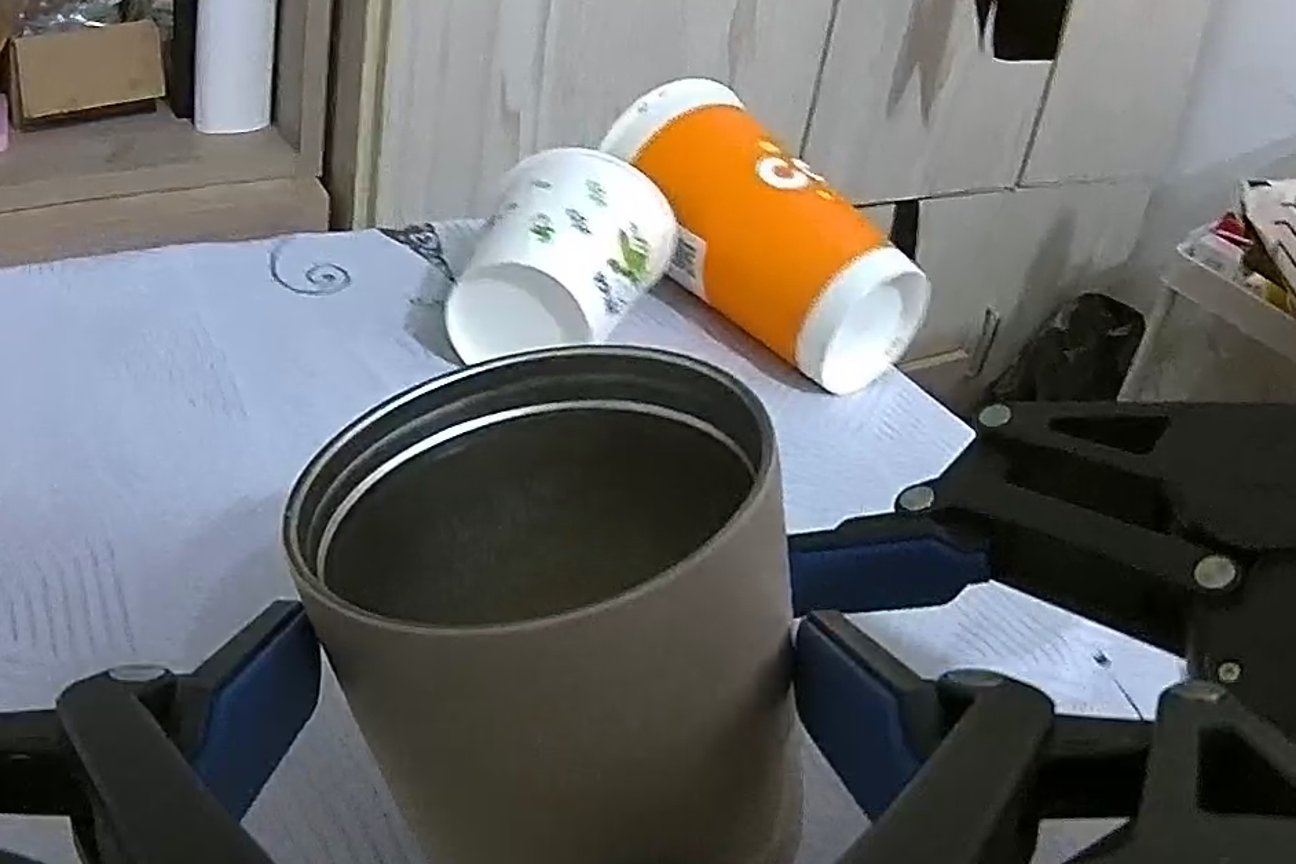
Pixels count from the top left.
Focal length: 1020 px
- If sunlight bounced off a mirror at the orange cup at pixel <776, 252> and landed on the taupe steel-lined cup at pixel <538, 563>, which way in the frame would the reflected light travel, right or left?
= left
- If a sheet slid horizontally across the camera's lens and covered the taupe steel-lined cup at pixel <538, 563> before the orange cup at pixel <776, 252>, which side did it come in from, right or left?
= left
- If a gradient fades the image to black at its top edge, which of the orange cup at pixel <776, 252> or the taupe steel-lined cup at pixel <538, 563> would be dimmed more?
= the orange cup
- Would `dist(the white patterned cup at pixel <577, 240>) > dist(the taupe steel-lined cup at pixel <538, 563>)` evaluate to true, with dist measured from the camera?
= yes
